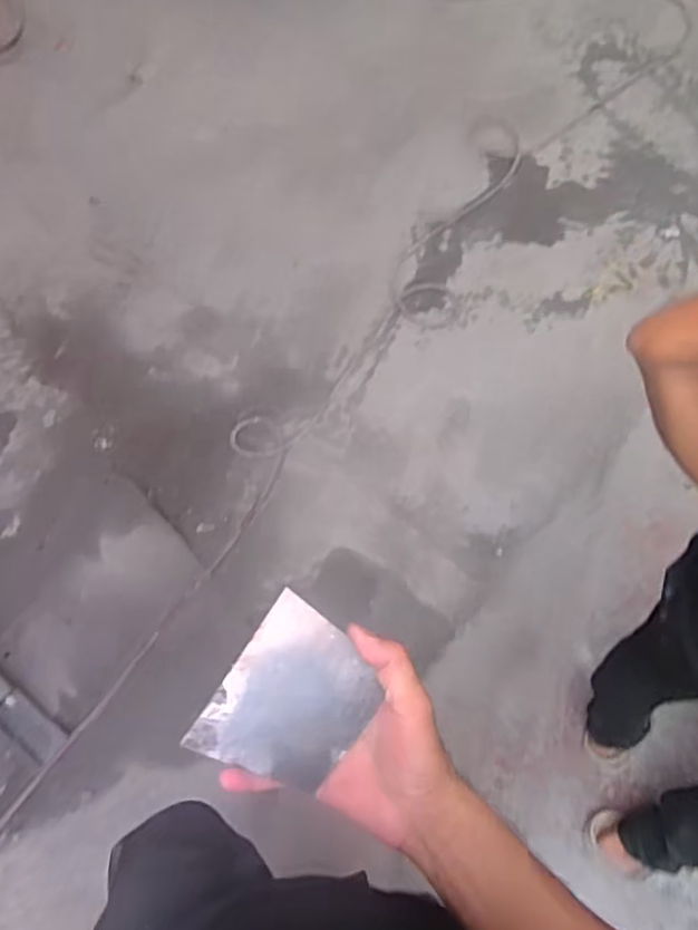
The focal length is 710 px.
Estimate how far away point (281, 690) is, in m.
0.471
